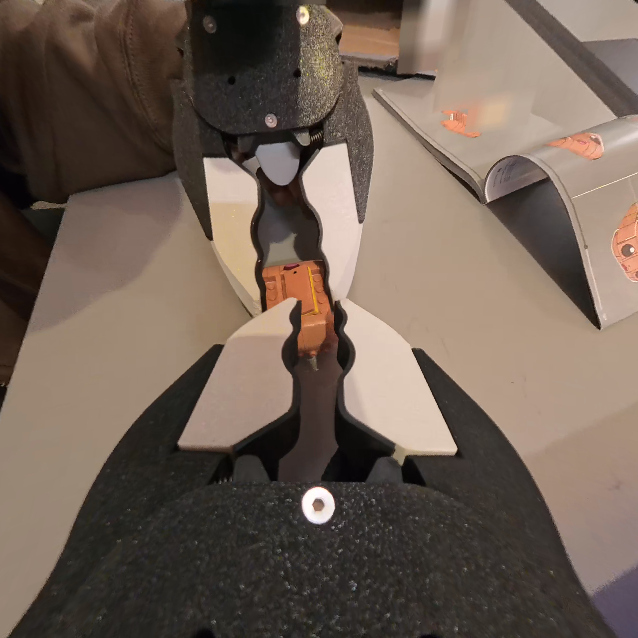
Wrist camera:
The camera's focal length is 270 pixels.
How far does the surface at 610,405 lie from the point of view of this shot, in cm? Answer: 17.3cm
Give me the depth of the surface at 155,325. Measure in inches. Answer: 7.6in
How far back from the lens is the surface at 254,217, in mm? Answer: 145mm
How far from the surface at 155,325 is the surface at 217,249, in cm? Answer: 8.7cm
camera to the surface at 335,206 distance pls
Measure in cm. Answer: 14.6cm
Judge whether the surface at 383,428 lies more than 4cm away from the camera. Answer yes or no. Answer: yes
